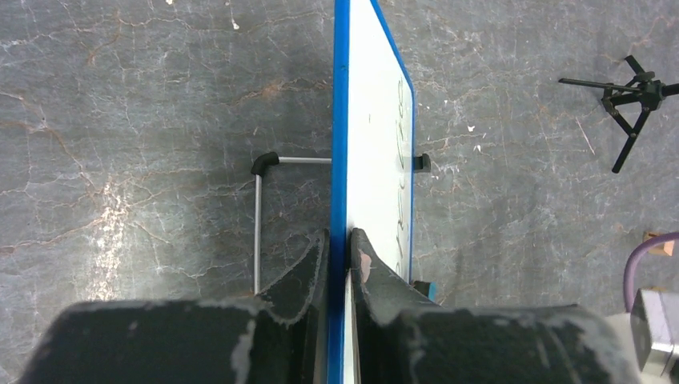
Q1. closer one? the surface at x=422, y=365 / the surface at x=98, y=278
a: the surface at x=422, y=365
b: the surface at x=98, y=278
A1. a: the surface at x=422, y=365

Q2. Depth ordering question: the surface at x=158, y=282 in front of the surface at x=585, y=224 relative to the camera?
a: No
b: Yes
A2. b: Yes

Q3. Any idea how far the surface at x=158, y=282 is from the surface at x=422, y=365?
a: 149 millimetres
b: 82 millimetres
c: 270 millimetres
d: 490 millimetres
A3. c: 270 millimetres

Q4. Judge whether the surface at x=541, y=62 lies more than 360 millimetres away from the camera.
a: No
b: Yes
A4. b: Yes

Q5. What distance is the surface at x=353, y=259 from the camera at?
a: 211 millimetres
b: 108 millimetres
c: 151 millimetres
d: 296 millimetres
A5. b: 108 millimetres

